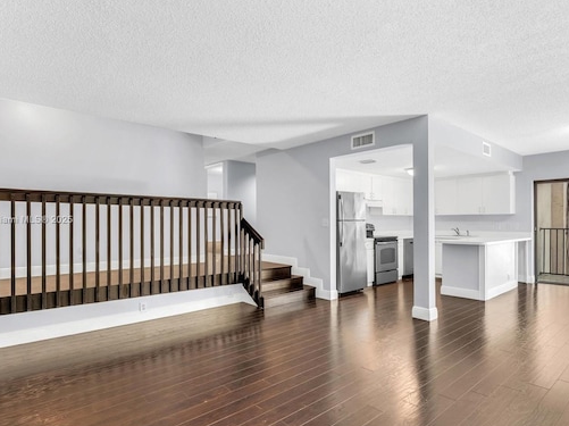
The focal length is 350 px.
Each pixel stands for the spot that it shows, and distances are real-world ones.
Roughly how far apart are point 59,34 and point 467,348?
438cm

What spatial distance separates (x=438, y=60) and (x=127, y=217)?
463 cm

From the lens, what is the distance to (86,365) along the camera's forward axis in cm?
325

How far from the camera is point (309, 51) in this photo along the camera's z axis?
273 cm

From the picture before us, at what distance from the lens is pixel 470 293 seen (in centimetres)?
554

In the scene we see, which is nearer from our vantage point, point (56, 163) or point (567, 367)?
point (567, 367)

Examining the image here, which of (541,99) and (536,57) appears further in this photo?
(541,99)

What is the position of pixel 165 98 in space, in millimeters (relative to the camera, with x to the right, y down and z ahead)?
(-1266, -1220, 3788)

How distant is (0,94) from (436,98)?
4.51 meters

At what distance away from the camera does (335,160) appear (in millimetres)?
5677

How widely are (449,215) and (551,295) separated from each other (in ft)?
8.89

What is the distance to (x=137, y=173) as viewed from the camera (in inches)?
212

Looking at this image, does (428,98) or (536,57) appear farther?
(428,98)

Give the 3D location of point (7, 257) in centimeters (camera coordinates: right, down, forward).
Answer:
(-334, 54, 429)

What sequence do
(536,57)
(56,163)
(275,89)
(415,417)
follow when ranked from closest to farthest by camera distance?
(415,417) < (536,57) < (275,89) < (56,163)

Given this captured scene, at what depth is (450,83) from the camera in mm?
3349

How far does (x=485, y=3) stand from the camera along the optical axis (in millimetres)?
2130

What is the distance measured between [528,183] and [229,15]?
23.0ft

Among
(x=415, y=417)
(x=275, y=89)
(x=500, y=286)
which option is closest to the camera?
(x=415, y=417)

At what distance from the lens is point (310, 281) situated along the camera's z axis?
6.00m

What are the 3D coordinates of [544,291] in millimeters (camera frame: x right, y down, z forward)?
(4620, 1391, 6108)

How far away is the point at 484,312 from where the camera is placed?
4726 millimetres

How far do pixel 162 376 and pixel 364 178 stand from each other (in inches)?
218
